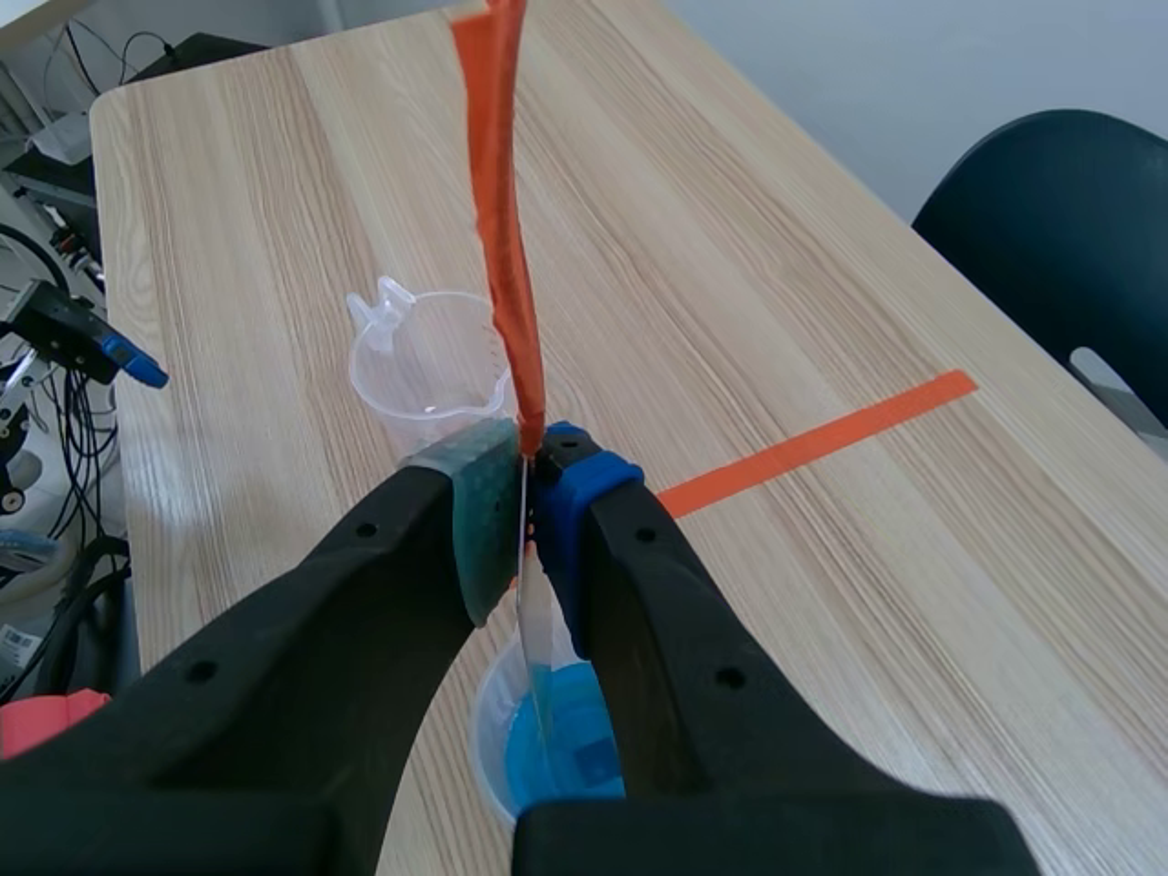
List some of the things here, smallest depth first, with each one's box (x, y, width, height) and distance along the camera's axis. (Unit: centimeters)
orange tape strip: [657, 370, 319, 148]; 43.3 cm
clear plastic measuring cup: [347, 277, 168, 179]; 46.4 cm
black chair: [912, 110, 256, 313]; 53.3 cm

